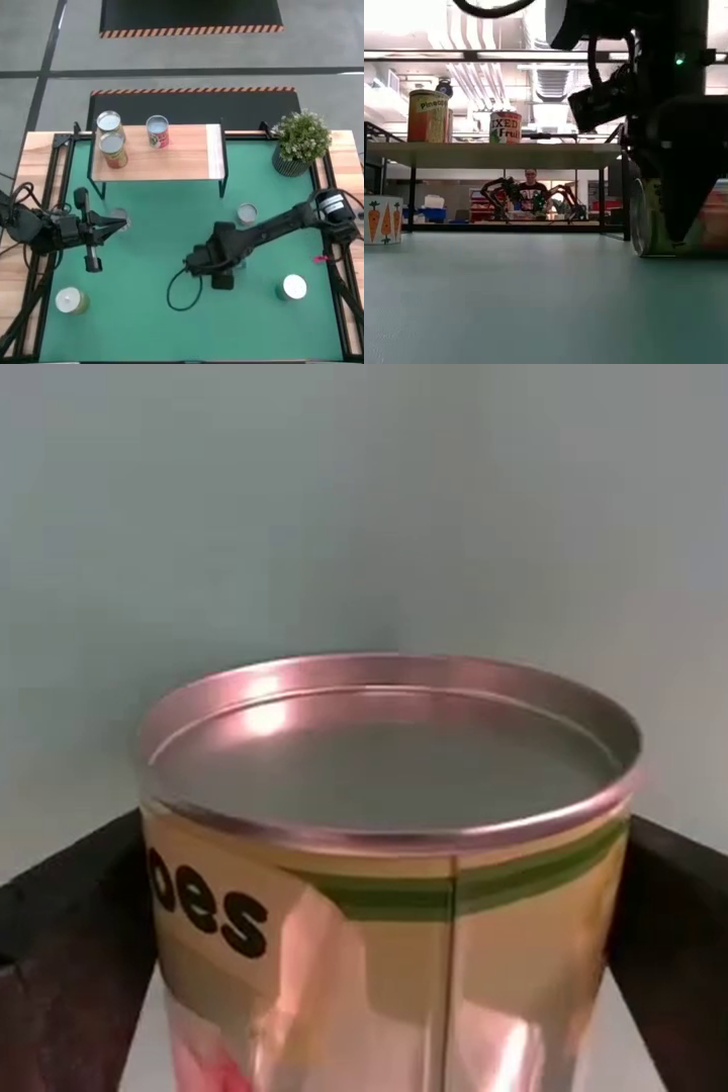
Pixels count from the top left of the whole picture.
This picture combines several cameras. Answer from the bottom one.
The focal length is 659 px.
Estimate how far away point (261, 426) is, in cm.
11.5
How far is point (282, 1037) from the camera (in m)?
0.074
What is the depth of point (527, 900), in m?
0.070
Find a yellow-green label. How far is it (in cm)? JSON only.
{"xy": [382, 878], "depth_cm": 6.6}
